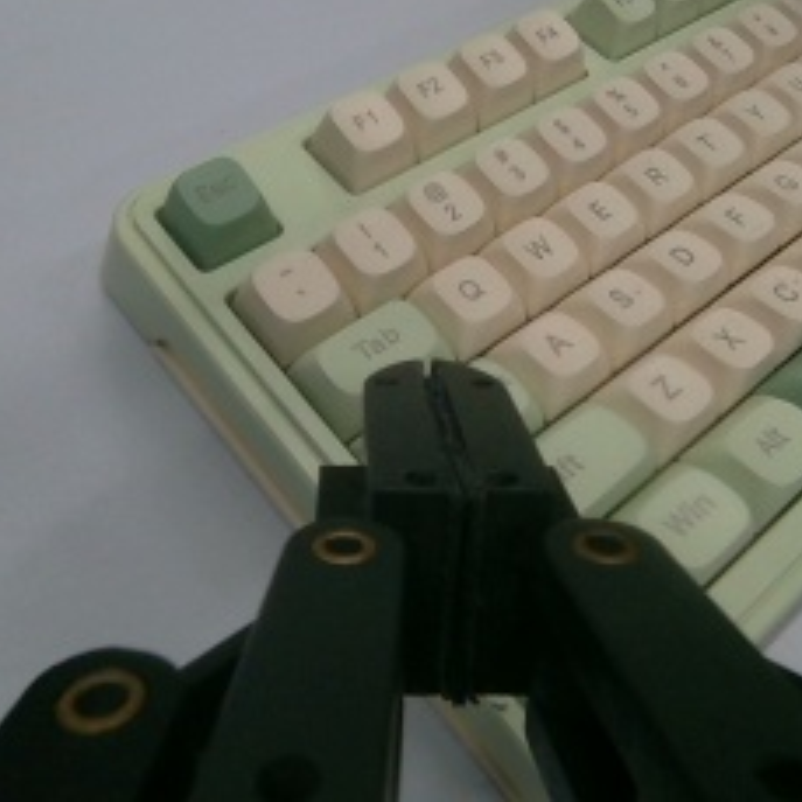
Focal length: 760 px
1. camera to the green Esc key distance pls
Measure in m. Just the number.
0.15
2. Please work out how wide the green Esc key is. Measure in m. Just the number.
0.02
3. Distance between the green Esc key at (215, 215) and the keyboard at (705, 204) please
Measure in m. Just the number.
0.11
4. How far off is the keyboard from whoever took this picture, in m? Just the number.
0.17
